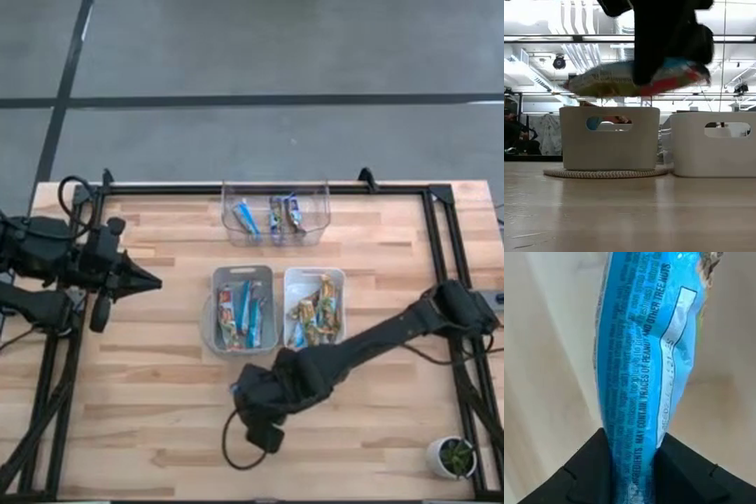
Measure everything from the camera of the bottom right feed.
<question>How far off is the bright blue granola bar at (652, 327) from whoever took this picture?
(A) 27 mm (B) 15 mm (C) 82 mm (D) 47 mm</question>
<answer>(C) 82 mm</answer>
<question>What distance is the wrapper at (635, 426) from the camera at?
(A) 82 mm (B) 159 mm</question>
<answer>(A) 82 mm</answer>
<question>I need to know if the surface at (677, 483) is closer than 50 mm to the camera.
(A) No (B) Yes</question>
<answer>(A) No</answer>
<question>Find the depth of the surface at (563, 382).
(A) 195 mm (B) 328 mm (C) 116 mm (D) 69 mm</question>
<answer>(A) 195 mm</answer>
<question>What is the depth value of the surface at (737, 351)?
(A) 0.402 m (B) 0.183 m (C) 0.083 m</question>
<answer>(B) 0.183 m</answer>
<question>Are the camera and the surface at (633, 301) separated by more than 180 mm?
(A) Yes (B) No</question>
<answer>(B) No</answer>
